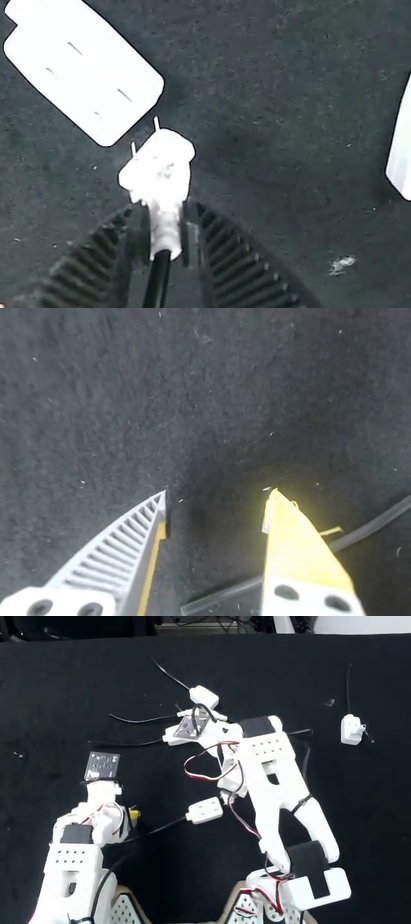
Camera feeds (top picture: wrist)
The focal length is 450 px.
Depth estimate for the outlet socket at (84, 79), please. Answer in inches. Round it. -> It's 6in away.
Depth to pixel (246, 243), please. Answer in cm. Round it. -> Somewhere near 11cm.
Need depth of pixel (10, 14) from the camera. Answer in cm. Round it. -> 14cm, roughly.
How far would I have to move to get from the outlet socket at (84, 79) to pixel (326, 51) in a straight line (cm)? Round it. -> It's about 8cm.
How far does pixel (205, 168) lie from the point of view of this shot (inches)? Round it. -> About 7in from the camera.
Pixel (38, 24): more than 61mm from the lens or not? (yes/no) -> Yes.
